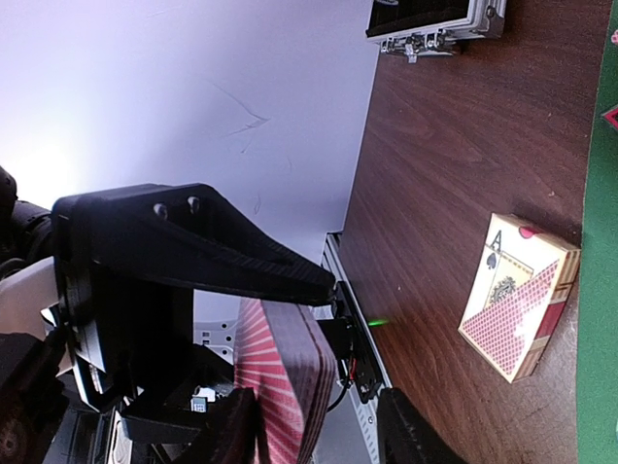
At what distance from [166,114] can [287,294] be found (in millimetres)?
462

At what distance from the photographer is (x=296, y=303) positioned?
0.101 meters

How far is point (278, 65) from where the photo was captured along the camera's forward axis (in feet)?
1.457

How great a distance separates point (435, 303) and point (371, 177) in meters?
0.210

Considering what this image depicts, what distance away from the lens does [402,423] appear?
7.3 centimetres

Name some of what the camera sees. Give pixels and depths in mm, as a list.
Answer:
- card box (522, 309): 163 mm
- case (434, 22): 206 mm
- tabletop (434, 173): 293 mm

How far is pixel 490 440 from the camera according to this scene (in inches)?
7.52

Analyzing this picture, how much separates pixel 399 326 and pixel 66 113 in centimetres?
58.5

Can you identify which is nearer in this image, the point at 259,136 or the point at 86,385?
the point at 86,385

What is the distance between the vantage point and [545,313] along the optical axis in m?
0.147

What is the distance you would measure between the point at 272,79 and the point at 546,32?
1.262 feet

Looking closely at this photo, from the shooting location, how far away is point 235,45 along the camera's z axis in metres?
0.418

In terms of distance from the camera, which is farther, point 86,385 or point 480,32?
point 480,32

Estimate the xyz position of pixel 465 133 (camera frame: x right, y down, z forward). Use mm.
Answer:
(130, -81, 244)

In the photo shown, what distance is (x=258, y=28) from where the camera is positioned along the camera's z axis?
410mm

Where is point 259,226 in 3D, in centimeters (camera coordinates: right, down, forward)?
(-8.8, -1.0, 59.2)

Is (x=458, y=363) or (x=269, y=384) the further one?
(x=458, y=363)

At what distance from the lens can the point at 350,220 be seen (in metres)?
0.522
